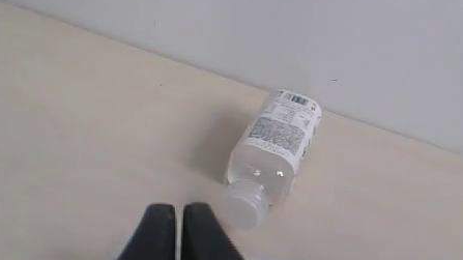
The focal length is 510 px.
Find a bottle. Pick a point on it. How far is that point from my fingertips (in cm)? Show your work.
Where the fingertips would meet: pixel (183, 242), depth ≈ 12.0 cm
Bottle: pixel (271, 149), depth ≈ 46.7 cm
Forward = object depth - fingertip depth = 46.7 - 12.0 = 34.7 cm
Right of the fingertips ≈ 8.6 cm
Down from the fingertips ≈ 1.3 cm
Straight-line distance = √(forward² + right² + down²) = √(34.7² + 8.6² + 1.3²) = 35.8 cm
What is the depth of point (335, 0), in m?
0.568
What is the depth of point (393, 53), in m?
0.570
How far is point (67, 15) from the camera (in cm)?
75.4
